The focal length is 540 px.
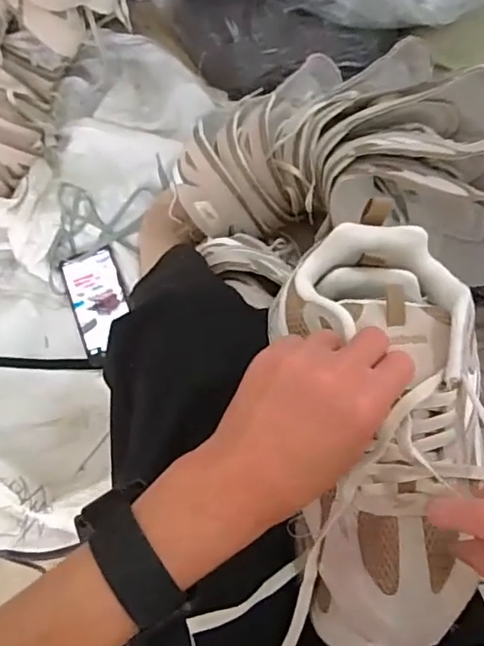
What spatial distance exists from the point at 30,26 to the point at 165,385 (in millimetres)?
592

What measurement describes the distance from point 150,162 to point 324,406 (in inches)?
25.70

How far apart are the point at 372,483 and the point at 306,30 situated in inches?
28.24

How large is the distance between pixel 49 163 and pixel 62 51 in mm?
151

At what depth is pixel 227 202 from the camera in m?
0.700

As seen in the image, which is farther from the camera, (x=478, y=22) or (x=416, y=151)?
(x=478, y=22)

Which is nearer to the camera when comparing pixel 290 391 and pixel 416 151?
pixel 290 391

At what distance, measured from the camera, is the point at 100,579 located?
21.7 centimetres

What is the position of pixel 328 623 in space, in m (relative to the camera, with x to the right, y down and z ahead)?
(0.056, 0.195, 0.342)

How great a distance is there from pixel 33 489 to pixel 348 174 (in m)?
0.510

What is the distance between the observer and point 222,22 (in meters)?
0.848

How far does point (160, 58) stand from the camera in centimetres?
85.1

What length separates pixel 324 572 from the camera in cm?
33.5

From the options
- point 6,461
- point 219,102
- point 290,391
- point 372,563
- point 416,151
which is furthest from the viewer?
point 219,102

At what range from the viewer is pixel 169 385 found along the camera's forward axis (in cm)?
35.2

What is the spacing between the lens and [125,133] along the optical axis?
80.7cm

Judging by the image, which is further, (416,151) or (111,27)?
(111,27)

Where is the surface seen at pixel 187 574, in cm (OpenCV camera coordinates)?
(-2.3, 10.8, 22.8)

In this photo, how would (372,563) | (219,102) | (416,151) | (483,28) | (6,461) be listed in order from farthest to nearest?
(219,102)
(483,28)
(6,461)
(416,151)
(372,563)

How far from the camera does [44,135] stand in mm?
823

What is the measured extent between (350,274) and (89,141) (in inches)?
22.72

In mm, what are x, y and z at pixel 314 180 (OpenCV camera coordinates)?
(87, -171, 654)

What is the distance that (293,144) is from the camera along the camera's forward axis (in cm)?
66.7
